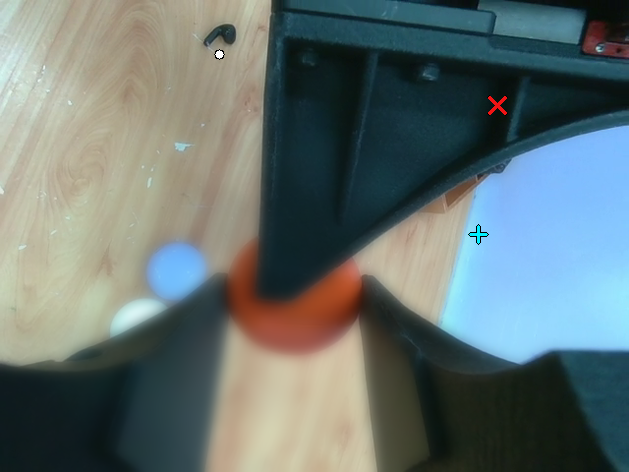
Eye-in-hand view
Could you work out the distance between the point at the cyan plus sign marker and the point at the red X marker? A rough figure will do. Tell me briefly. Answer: About 606 mm apart.
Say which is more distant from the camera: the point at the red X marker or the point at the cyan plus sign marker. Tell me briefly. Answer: The point at the cyan plus sign marker sits farther back.
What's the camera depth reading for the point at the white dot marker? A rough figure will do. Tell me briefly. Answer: I'd say 345 mm.
